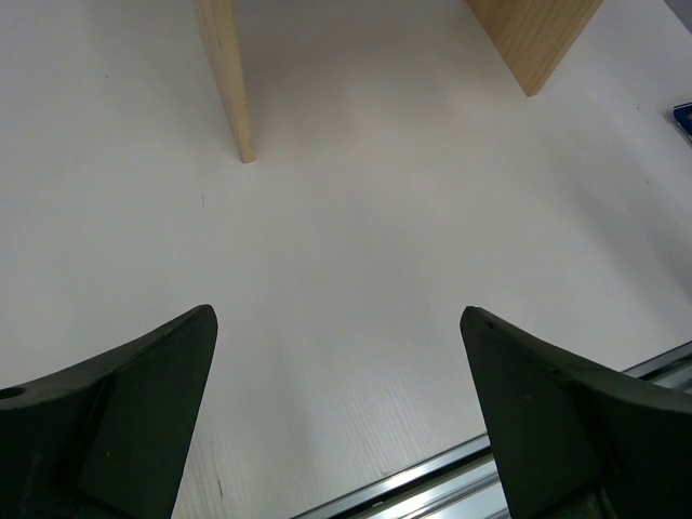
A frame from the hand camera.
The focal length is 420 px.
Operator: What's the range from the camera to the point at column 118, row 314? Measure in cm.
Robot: Close to 39.9 centimeters.
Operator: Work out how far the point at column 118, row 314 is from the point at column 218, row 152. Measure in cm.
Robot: My estimate is 20.3 centimeters.
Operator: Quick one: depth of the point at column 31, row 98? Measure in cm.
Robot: 47.7 centimeters.
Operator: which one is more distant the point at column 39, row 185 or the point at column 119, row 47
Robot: the point at column 119, row 47
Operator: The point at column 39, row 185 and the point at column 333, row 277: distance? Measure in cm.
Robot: 32.5 centimeters
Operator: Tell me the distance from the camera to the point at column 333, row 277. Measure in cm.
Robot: It's roughly 43.6 centimeters from the lens.
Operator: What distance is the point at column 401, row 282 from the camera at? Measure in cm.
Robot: It's about 44.1 centimeters away.
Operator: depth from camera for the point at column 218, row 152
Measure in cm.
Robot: I'd estimate 47.6 centimeters.
